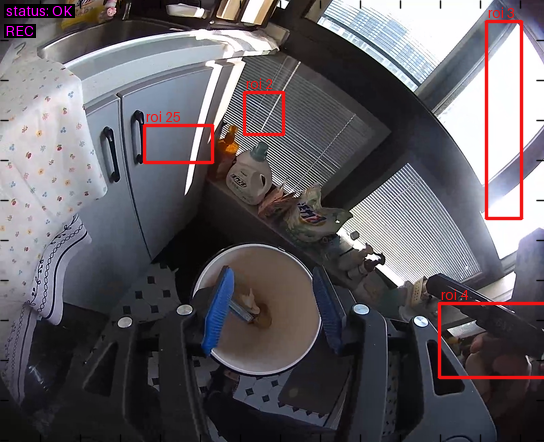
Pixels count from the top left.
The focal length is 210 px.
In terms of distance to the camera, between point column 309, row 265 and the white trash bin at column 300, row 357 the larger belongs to point column 309, row 265.
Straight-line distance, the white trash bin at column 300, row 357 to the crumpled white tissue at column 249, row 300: 0.23 m.
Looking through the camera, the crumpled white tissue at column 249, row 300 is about 0.51 m away.
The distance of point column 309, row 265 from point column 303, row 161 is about 0.43 m.
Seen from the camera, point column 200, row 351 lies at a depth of 0.06 m.
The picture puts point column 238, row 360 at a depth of 0.32 m.
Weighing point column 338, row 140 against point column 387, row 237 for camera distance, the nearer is point column 338, row 140.
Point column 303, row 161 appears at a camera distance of 0.72 m.
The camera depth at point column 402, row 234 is 0.70 m.
